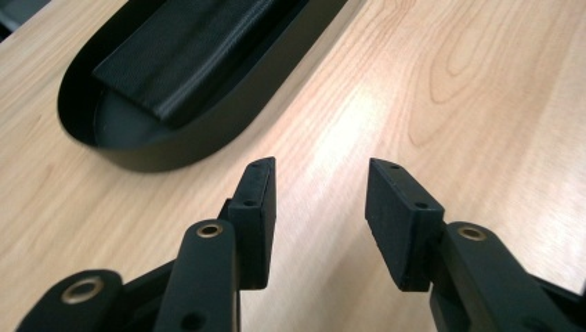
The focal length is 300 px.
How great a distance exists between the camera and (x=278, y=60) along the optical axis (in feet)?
0.606

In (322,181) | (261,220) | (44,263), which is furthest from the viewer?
(44,263)

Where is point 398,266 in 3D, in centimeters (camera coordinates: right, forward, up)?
(2.8, 8.1, -2.7)

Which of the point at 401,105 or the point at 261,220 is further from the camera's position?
the point at 401,105

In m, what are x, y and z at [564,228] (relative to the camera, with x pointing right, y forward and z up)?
(0.111, 0.122, -0.026)

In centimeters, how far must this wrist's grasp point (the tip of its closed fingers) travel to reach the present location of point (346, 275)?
4.9

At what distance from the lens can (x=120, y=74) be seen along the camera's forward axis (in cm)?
21.3

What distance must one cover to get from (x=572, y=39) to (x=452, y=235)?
171 mm

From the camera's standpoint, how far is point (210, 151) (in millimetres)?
184

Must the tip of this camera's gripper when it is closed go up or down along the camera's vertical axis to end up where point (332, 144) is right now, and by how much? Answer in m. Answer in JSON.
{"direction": "up", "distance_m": 0.020}

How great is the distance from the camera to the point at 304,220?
152 mm

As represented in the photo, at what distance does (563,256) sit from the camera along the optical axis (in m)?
0.118

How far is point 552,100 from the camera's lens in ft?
0.487

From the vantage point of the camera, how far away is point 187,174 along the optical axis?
0.185 m

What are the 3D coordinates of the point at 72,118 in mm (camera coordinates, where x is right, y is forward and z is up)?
(-153, 206, 33)

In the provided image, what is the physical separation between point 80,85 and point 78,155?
0.053m

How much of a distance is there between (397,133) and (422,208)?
0.095m

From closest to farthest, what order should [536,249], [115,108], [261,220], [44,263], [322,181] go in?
[261,220] → [536,249] → [322,181] → [44,263] → [115,108]

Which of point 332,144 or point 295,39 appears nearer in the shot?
point 332,144

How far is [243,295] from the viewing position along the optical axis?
14.2 cm

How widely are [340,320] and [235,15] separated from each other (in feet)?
0.658

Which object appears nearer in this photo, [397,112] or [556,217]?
[556,217]

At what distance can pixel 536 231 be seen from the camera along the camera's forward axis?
12.4 centimetres

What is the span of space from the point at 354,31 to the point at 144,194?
0.176 m

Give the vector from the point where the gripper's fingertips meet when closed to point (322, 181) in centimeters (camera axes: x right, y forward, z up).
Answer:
(0.6, 4.7, -0.1)

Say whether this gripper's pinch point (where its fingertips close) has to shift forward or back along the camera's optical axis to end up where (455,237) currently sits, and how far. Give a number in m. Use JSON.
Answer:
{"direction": "back", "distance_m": 0.047}

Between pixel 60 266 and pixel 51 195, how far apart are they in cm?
5.7
